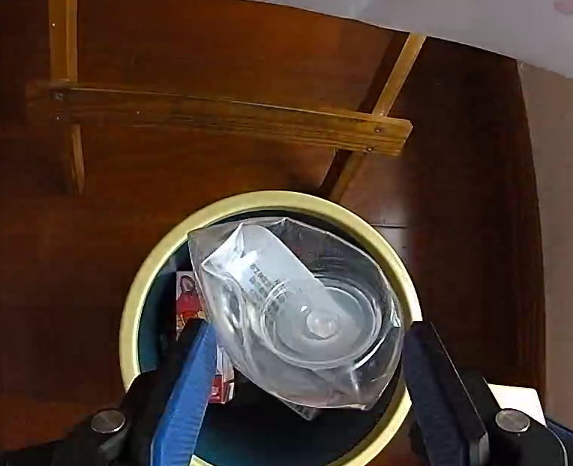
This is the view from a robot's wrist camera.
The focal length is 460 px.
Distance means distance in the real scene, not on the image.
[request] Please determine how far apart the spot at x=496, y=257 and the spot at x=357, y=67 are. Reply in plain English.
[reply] Straight-line distance, the spot at x=496, y=257 to the spot at x=357, y=67: 41.9 centimeters.
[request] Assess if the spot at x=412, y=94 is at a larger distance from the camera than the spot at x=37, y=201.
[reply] Yes
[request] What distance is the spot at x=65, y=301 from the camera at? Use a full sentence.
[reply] The camera sees the spot at x=65, y=301 at a depth of 58.6 centimeters.
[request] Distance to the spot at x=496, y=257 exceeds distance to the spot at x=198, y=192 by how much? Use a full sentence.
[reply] In this image, the spot at x=496, y=257 is behind the spot at x=198, y=192 by roughly 11.1 centimeters.
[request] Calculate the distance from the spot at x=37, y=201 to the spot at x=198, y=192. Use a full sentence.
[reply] The segment joining the spot at x=37, y=201 and the spot at x=198, y=192 has a length of 23.8 centimeters.
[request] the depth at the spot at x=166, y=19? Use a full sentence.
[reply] Along the camera's viewing axis, the spot at x=166, y=19 is 70.2 centimeters out.
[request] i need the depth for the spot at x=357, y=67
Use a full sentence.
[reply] The spot at x=357, y=67 is at a depth of 77.8 centimeters.
